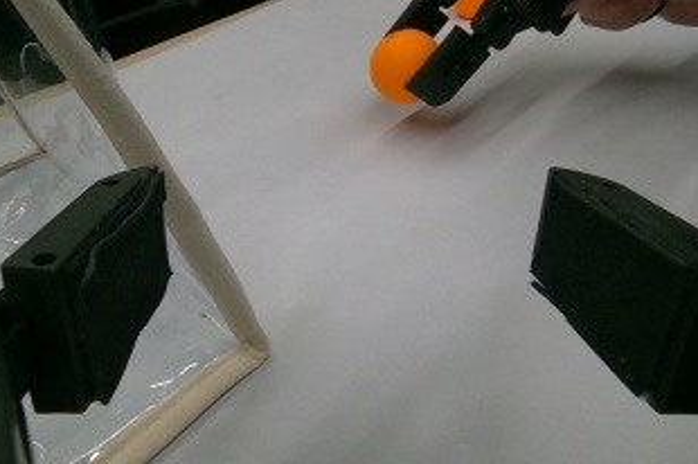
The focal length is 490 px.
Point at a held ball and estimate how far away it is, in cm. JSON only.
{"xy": [401, 64], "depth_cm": 25.6}
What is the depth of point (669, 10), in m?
0.268
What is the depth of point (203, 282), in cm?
15.5
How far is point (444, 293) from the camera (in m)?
0.189
